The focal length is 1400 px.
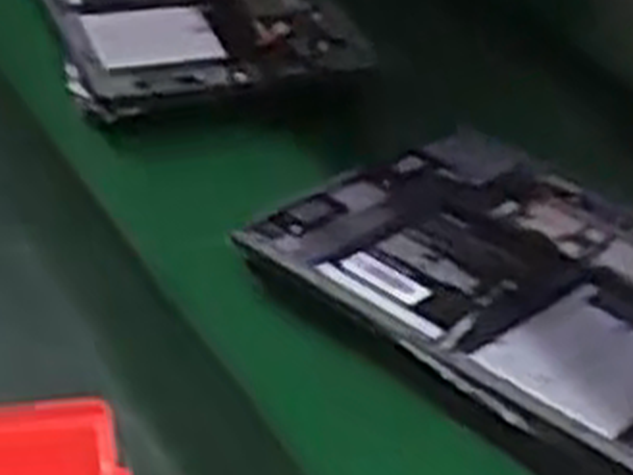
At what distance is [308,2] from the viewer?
871 millimetres

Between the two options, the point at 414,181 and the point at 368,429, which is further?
the point at 414,181

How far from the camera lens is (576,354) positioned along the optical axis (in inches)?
23.52

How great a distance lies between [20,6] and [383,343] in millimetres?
393

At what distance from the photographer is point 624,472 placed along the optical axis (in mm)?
528

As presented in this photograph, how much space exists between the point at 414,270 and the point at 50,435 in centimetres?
21.4

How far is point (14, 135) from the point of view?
829mm

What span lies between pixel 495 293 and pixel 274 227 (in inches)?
4.45

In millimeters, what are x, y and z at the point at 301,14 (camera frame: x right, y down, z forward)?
(-8, -133, 861)

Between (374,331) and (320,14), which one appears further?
(320,14)

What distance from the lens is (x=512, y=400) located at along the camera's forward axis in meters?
0.558

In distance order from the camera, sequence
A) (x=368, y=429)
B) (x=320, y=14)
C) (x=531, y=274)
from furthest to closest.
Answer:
(x=320, y=14) > (x=531, y=274) > (x=368, y=429)

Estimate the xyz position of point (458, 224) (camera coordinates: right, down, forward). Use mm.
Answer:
(69, -6, 677)

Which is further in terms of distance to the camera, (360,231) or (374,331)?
(360,231)

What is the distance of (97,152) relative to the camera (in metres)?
0.790

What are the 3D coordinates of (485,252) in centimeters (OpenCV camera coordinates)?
(8.0, 0.7, 66.2)

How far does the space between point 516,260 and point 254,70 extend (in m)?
0.227

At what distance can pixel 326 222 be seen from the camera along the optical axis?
67.5 cm

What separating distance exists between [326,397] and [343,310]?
45 mm

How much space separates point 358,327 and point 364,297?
0.058 ft

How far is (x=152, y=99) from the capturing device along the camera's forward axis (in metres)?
0.800

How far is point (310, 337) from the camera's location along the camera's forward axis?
2.037 feet

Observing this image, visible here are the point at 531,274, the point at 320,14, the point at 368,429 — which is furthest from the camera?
the point at 320,14
